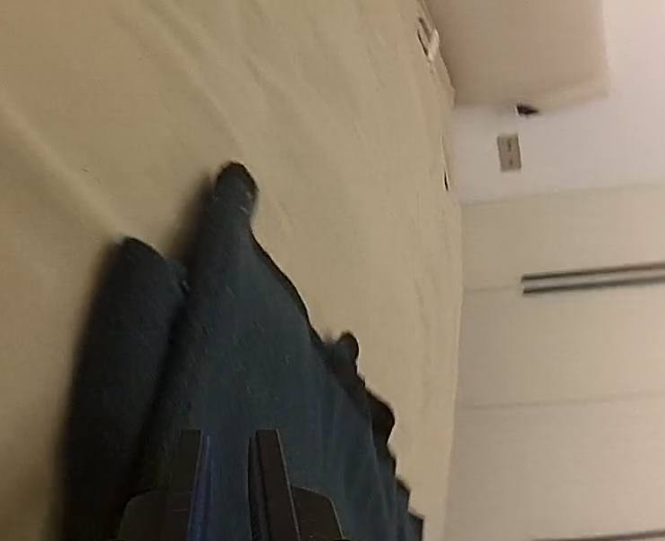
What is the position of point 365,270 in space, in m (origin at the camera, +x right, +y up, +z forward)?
(0.028, 0.000, 0.463)

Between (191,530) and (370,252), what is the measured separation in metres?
0.406

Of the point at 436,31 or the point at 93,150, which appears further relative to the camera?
the point at 436,31

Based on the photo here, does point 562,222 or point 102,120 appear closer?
point 102,120

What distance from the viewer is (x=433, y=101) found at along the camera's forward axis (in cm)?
116.1

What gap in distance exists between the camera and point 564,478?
1.699 m

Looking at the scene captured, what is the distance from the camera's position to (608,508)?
63.54 inches

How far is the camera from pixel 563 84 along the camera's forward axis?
1680mm

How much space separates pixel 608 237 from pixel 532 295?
433 mm

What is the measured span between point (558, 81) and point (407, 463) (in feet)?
5.038

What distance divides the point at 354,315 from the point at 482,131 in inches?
67.65

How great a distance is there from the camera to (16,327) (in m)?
0.126

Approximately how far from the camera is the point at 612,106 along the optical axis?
1.840m

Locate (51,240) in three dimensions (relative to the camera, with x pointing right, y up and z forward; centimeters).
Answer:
(-7.8, 0.9, 14.2)

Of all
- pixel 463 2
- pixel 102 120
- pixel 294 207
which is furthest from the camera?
pixel 463 2

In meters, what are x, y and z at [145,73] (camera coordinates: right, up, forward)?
(-0.069, 0.076, 0.195)

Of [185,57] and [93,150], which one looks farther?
[185,57]

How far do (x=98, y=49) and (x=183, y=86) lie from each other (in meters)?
0.054

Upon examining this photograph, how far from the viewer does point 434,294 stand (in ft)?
2.662

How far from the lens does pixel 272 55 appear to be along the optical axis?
0.324m

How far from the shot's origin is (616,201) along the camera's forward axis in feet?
6.958

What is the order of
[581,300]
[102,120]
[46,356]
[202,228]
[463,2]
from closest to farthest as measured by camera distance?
[46,356], [102,120], [202,228], [463,2], [581,300]

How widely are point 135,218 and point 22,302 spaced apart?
6.0 centimetres
